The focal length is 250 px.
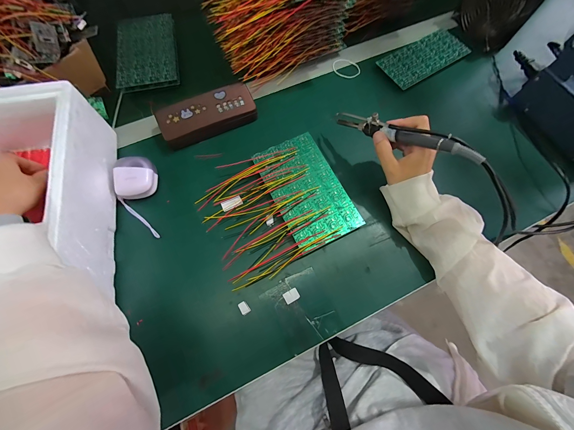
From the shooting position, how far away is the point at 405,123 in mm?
322

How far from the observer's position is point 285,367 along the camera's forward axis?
0.382 meters

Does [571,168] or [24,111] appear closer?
[24,111]

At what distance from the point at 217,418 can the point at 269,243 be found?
563 millimetres

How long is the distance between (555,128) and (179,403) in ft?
2.219

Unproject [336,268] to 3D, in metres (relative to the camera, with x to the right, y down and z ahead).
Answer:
(0.070, 0.075, 0.353)

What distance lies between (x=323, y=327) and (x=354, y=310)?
1.87 inches

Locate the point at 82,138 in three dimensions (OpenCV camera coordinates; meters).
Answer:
(-0.257, -0.097, 0.316)

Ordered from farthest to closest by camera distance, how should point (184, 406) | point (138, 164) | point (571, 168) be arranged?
point (571, 168) > point (138, 164) > point (184, 406)

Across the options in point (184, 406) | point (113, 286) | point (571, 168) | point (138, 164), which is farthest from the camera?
point (571, 168)

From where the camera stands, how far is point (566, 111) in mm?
388

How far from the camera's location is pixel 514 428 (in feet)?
0.723

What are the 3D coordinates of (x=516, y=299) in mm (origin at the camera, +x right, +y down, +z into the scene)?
(262, 97, 287)

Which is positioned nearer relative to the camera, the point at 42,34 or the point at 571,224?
the point at 42,34

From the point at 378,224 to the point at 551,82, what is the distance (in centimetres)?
35.0

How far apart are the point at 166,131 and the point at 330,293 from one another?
340mm

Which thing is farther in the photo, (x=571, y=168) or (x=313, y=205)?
(x=571, y=168)

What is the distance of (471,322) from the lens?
0.304m

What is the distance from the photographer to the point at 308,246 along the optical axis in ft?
1.145

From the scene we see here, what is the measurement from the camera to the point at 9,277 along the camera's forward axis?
184 mm

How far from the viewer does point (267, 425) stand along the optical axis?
35.5 centimetres

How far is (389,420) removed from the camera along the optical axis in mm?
287
